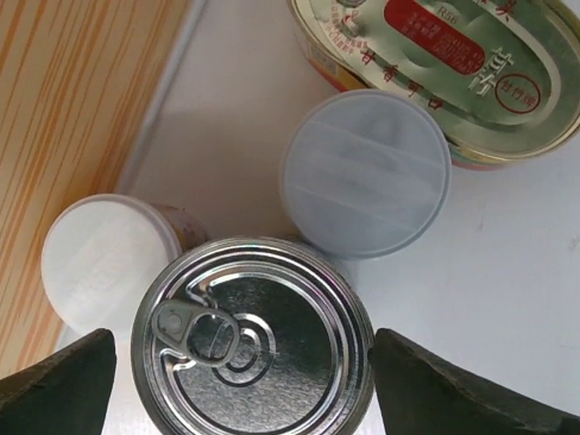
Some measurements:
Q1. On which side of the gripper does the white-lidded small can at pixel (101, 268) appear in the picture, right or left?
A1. Left.

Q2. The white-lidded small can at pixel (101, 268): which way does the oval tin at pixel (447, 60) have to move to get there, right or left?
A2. Left.

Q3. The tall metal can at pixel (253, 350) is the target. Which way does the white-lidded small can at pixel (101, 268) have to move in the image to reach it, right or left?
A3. Right.

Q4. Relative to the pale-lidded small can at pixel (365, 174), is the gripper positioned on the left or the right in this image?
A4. Left.

